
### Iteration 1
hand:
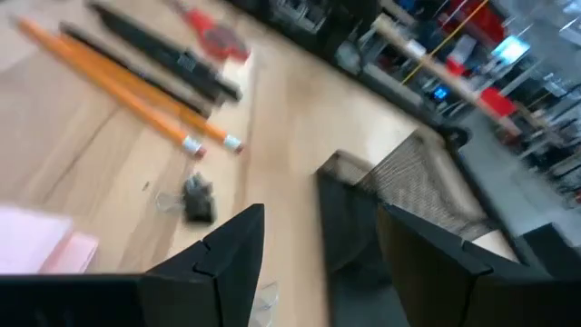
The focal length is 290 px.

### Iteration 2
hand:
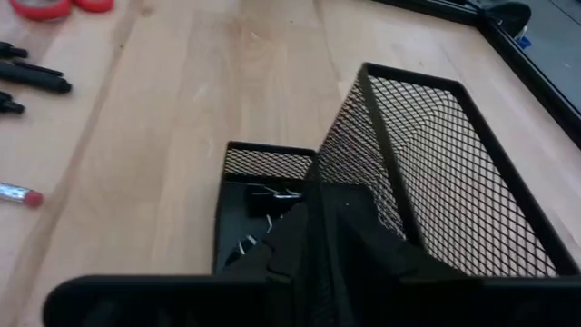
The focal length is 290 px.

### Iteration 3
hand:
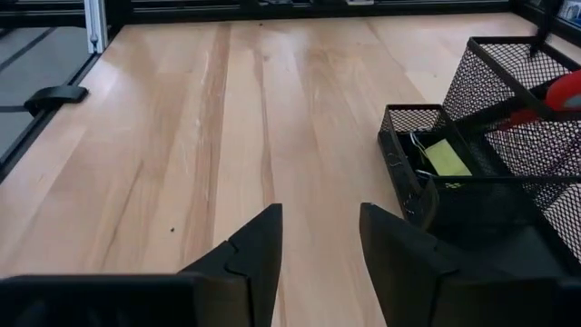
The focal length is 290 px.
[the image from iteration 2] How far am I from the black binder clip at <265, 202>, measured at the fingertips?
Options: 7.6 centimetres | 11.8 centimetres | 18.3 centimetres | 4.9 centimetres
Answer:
7.6 centimetres
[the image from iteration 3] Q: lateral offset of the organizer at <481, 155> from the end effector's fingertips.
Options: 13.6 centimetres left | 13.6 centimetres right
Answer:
13.6 centimetres right
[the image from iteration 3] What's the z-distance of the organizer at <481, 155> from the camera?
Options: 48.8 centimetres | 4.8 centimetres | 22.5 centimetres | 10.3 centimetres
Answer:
22.5 centimetres
